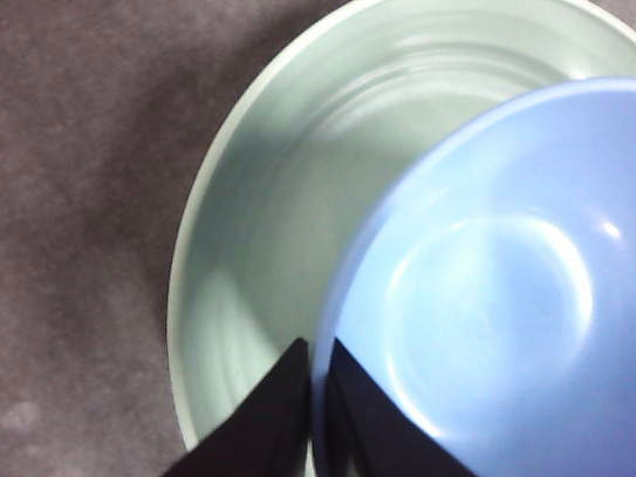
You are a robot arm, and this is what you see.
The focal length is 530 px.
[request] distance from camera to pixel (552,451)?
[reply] 0.163 m.
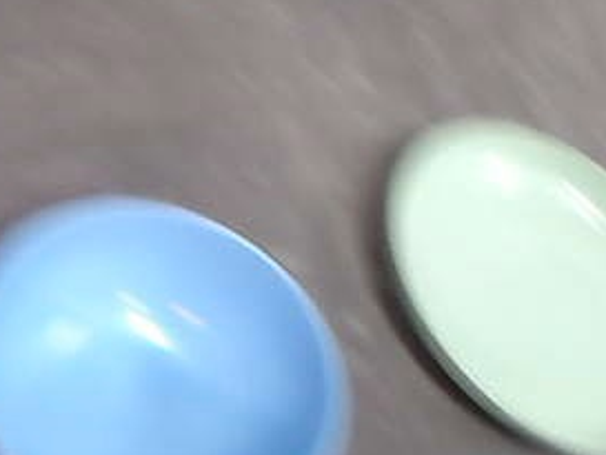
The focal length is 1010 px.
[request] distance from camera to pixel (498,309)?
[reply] 0.512 m.
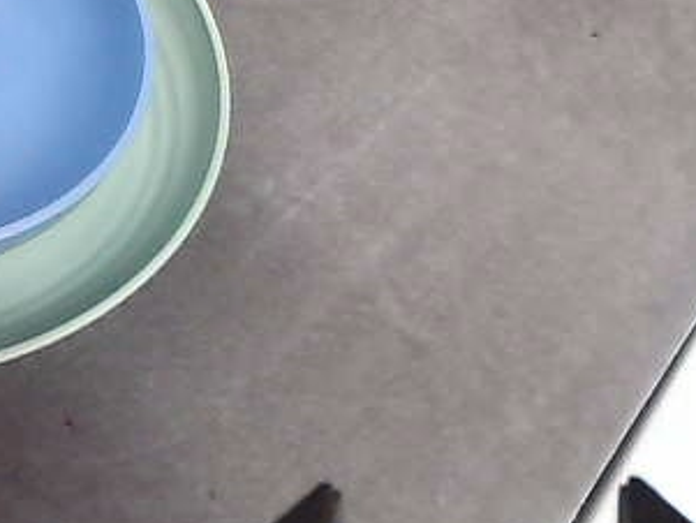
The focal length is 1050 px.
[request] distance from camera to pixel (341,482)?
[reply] 0.343 m.
